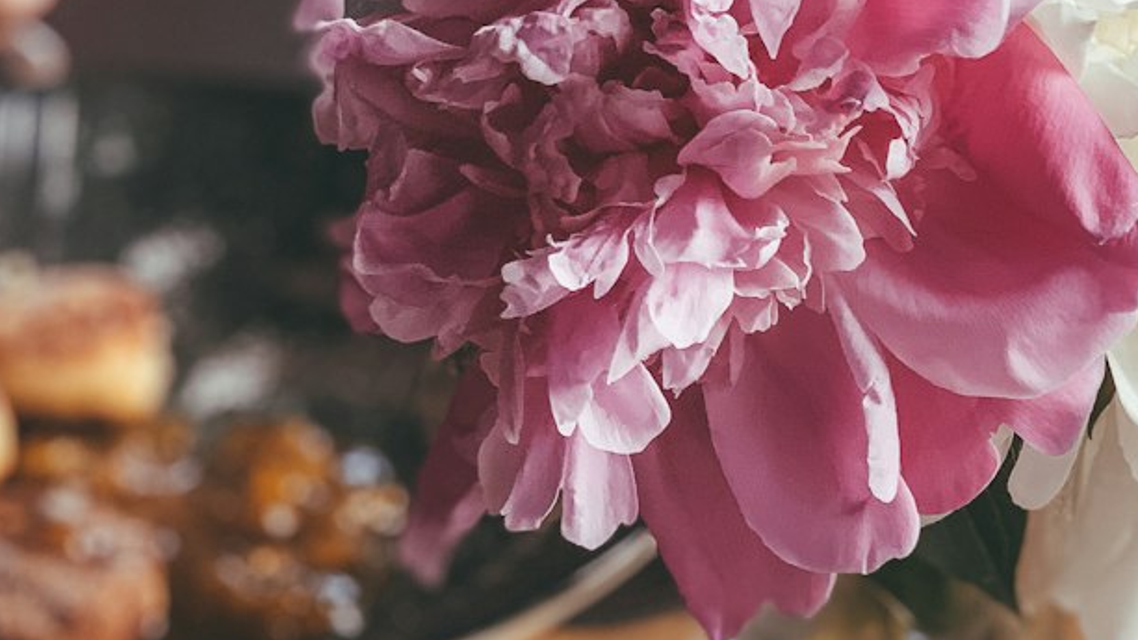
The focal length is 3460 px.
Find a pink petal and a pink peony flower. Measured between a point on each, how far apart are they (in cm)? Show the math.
Pink petal: at (1018, 238), depth ≈ 48.7 cm
Pink peony flower: at (715, 134), depth ≈ 46.8 cm
Offset in the image plane ≈ 4.4 cm
Depth offset = 48.7 - 46.8 = 1.9 cm
Total distance = sqrt(offset in the image plane^2 + depth offset^2) = sqrt(4.4^2 + 1.9^2) = 4.8 cm
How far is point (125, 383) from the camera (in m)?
0.870
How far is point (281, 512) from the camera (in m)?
0.804
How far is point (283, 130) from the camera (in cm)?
95.9
